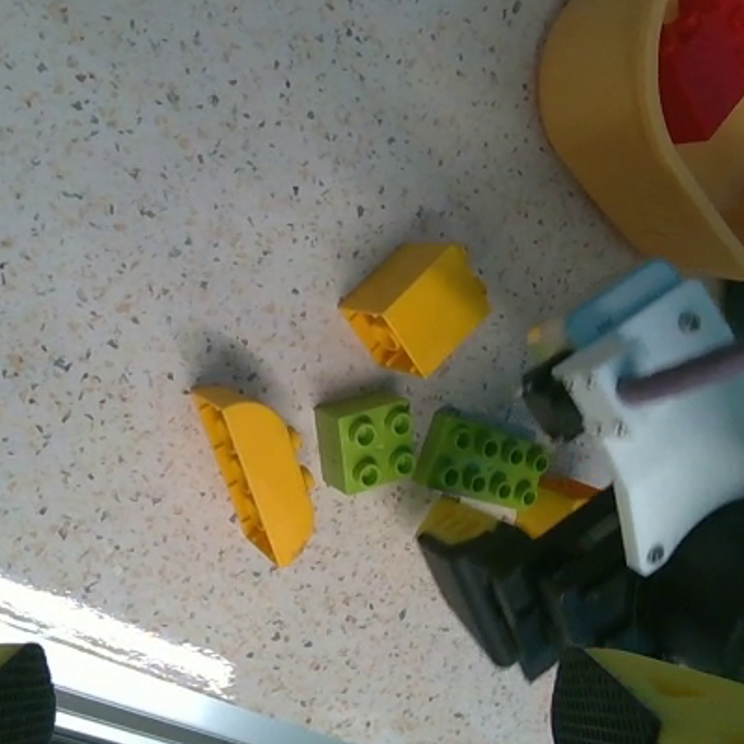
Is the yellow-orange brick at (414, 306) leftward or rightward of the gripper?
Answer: Right
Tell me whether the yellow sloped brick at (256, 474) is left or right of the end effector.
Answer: Left
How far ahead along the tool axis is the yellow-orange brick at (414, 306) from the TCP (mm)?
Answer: 178 mm
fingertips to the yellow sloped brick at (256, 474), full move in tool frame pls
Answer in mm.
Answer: 16 mm to the left / 54 mm down / 138 mm forward
